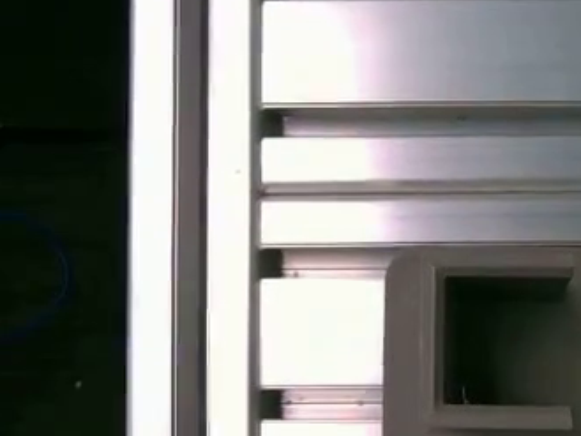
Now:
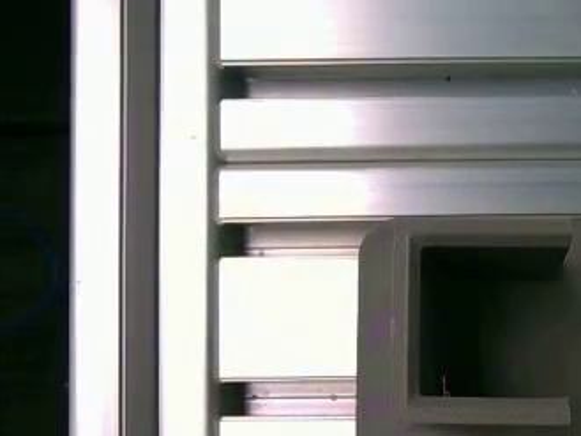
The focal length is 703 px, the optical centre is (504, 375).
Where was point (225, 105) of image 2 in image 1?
[265, 143]
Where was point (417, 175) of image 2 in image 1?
[439, 206]
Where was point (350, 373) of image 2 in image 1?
[376, 382]
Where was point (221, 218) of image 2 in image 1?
[262, 243]
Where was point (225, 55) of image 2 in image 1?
[266, 99]
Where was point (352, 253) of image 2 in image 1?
[379, 274]
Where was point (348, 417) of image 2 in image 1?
[375, 421]
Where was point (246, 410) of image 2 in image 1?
[282, 414]
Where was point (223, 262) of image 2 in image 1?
[264, 283]
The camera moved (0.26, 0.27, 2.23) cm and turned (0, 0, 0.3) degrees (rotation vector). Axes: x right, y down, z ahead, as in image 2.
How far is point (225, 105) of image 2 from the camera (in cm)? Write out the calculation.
Match in image 1: (265, 143)
Lens distortion: small
Corrected for the turn = (265, 143) rotated by (0, 0, -0.3) degrees = (264, 144)
Parallax in x = 264 - 225 = 39 px
Pixels from centre = 264 - 504 = -240 px
Depth = (focal length * move right - pixels from centre * move ahead) / parallax = (703 * 0.26 - (-240) * 2.23) / 39 = (182.78 - (-535.2)) / 39 = 717.98 / 39 = 18.4 cm
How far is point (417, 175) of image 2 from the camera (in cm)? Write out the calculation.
Match in image 1: (439, 206)
Lens distortion: small
Corrected for the turn = (439, 206) rotated by (0, 0, -0.3) degrees = (438, 206)
Parallax in y = 206 - 175 = 31 px
Pixels from centre = 206 - 375 = -169 px
Depth = (focal length * move down - pixels from centre * move ahead) / parallax = (703 * 0.27 - (-169) * 2.23) / 31 = (189.81 - (-376.87)) / 31 = 566.68 / 31 = 18.3 cm
